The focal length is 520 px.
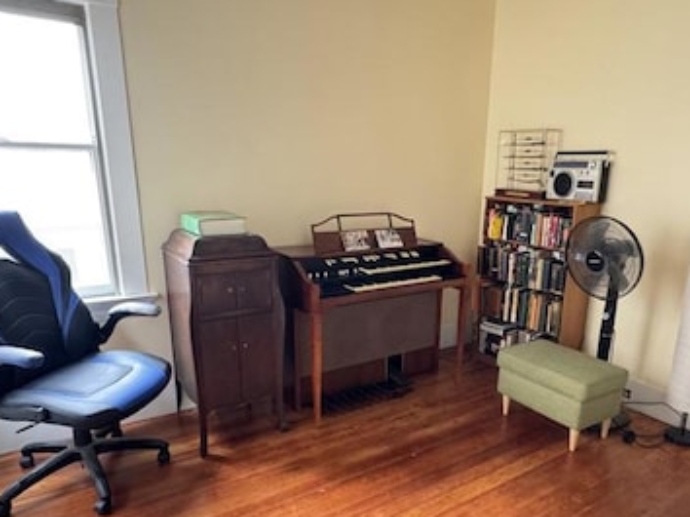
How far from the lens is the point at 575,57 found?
3.24m

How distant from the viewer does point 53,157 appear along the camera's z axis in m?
2.67

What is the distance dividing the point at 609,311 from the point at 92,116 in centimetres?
286

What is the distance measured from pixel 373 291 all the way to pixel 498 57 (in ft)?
6.87

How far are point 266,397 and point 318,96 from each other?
177cm

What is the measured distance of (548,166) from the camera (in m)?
3.43

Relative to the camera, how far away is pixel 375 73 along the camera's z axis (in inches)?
133

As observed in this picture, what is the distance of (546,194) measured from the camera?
11.0 ft

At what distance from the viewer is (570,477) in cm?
227

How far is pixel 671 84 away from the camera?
2.75m

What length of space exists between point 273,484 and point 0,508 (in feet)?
3.43

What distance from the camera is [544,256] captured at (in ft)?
10.8

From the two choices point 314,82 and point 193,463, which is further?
point 314,82

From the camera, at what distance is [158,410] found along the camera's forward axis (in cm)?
294

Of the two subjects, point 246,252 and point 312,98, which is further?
point 312,98

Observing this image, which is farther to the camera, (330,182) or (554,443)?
(330,182)

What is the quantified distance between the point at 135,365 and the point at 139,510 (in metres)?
0.61

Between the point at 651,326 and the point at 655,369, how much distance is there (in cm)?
26

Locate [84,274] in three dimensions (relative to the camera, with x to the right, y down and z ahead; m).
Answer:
(-1.30, 0.10, 2.78)

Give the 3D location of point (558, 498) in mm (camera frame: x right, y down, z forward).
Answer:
(948, 1063, 2119)

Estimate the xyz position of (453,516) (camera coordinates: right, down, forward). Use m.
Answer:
(0.46, 1.07, 2.03)

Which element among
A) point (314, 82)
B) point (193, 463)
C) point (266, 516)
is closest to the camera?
point (266, 516)

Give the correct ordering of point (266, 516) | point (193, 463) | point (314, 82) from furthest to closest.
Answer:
point (314, 82), point (193, 463), point (266, 516)
